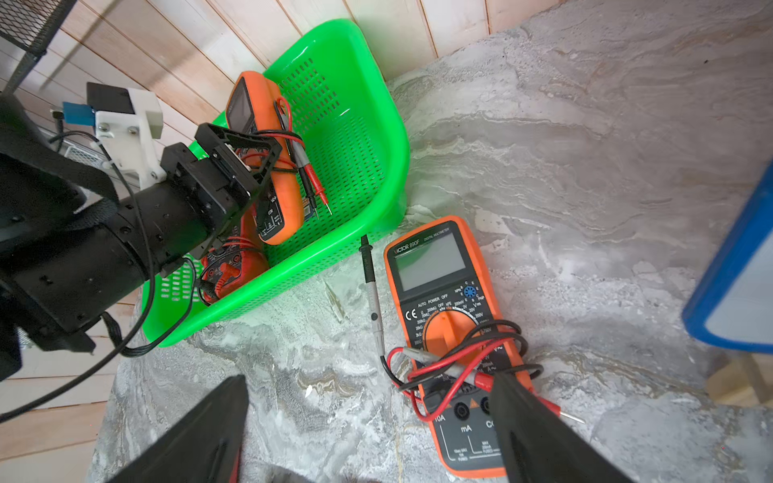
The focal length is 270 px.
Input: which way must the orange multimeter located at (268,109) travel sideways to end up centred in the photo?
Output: right
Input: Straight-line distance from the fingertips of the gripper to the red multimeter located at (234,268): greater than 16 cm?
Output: Yes
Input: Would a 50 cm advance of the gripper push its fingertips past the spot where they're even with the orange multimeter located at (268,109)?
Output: Yes
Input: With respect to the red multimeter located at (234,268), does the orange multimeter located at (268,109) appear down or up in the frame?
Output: up
